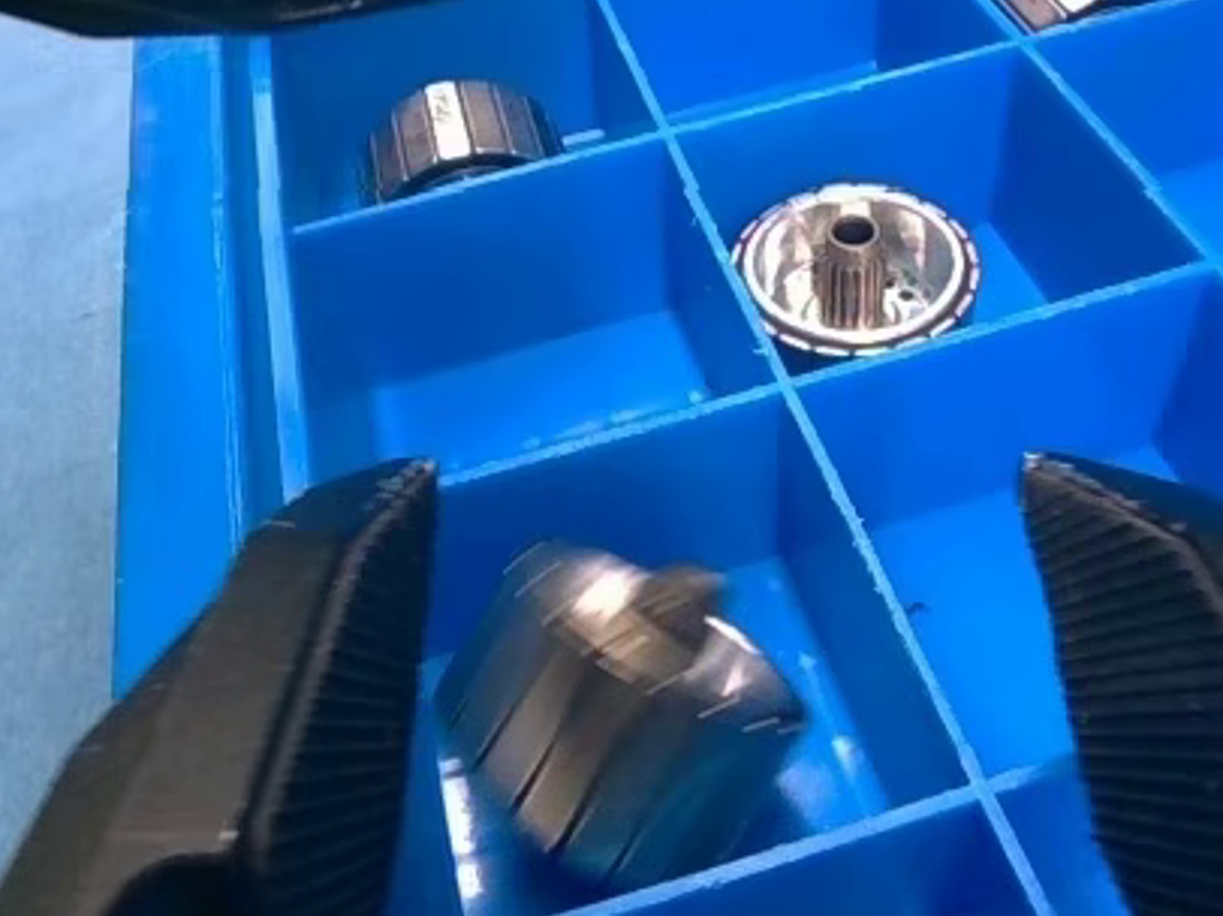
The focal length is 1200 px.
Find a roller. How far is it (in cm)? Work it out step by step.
Location: (616, 679)
Edge pixels: (482, 618), (760, 804)
Span in the image = √((760 − 482)² + (804 − 618)²) = 334 px
Real span ≈ 3.7 cm
Depth = focal length × real span ÷ span in the image = 1200 × 3.7 ÷ 334 = 13.3 cm
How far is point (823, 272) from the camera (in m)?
0.170
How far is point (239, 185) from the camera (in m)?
0.157
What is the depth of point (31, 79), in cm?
28.1
